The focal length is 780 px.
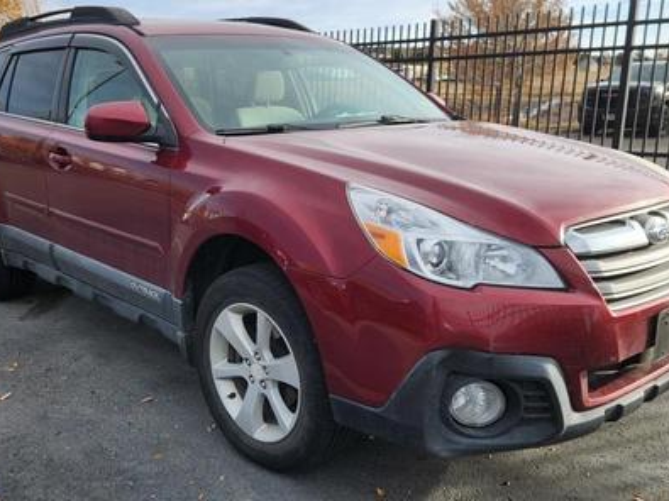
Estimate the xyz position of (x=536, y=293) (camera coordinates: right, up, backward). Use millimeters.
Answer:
(599, -128, -2307)

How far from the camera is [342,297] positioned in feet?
8.00

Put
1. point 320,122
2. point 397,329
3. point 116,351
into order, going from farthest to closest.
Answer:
point 116,351 > point 320,122 > point 397,329

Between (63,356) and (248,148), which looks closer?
(248,148)

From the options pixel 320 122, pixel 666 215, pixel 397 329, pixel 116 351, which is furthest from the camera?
pixel 116 351

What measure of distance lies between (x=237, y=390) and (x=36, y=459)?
814 mm

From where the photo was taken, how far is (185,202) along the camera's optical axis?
3.09 meters

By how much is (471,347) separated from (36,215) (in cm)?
289

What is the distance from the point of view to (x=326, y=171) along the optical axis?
2682 millimetres

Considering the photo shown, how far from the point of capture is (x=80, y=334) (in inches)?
175

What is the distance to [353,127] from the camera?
3500 mm

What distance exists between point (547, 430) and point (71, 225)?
2.61 m

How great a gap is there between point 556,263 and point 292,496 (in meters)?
1.24

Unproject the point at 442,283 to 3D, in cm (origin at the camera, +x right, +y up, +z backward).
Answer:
(32, -10, -230)

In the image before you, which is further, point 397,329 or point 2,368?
point 2,368

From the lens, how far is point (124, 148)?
11.4 ft

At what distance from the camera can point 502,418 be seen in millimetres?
2402

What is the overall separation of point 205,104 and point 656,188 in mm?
1853

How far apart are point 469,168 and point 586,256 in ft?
1.81

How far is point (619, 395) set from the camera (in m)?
2.49

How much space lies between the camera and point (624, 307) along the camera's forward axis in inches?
96.2

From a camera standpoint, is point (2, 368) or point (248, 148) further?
point (2, 368)

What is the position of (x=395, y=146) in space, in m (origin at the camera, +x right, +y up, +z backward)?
(0.24, 0.41, -3.05)
